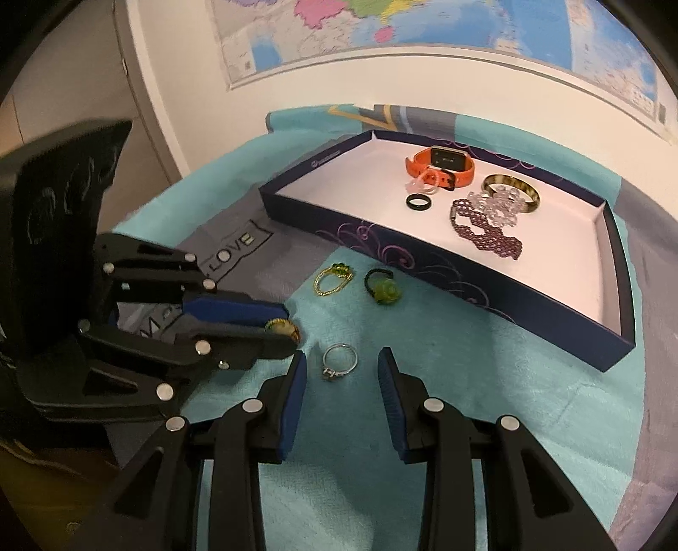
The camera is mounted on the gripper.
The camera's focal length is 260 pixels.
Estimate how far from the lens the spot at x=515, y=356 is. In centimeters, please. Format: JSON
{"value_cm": 11.3}
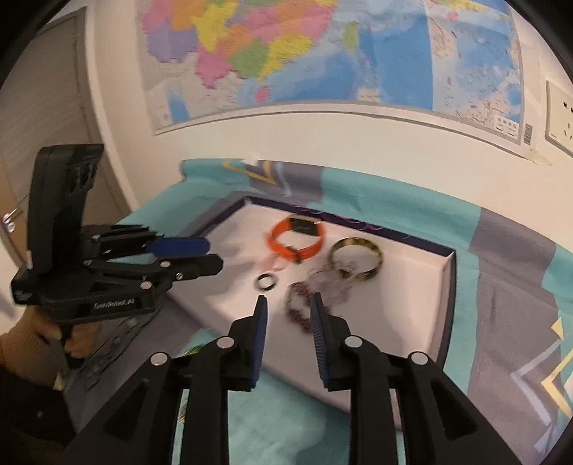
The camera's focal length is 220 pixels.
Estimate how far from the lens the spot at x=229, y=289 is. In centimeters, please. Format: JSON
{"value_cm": 23.1}
